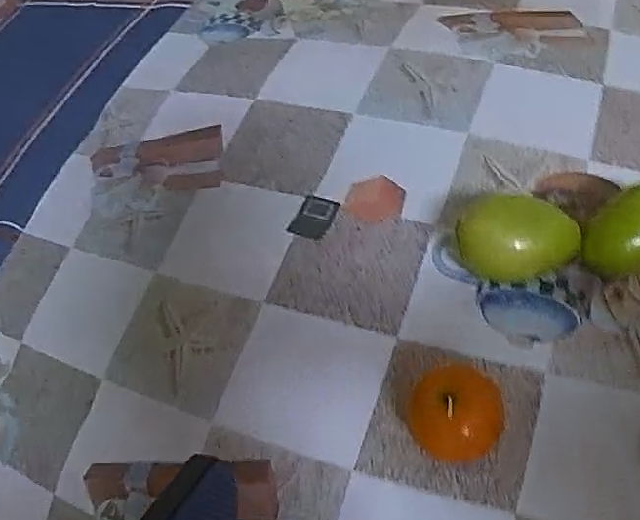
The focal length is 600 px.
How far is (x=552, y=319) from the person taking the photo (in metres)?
0.242

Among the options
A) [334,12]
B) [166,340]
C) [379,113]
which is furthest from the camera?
[334,12]

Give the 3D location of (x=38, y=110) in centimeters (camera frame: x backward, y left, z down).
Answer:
(-41.1, 21.9, -11.0)

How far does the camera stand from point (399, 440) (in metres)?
0.229

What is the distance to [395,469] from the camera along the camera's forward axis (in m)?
0.223

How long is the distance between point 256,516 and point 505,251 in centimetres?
14.8

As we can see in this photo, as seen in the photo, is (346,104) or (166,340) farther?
(346,104)

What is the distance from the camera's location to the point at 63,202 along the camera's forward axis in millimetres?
347

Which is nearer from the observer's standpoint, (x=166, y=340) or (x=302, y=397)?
(x=302, y=397)

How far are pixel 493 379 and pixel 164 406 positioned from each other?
0.145m

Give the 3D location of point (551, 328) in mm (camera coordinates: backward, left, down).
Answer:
(-240, -98, 29)

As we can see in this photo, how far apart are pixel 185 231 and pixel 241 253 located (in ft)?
0.124

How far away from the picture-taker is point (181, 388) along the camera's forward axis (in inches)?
10.34

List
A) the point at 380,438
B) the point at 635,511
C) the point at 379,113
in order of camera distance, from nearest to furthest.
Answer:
1. the point at 635,511
2. the point at 380,438
3. the point at 379,113

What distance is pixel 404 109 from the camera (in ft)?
1.063

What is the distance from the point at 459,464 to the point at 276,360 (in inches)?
3.56

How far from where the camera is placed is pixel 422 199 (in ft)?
0.950

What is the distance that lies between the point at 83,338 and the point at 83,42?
0.916 feet

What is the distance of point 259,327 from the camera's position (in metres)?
0.271

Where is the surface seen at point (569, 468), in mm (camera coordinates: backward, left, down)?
(-206, -93, 81)

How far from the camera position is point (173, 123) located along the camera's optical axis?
360 mm

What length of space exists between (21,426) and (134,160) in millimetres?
165

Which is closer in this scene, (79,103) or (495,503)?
(495,503)
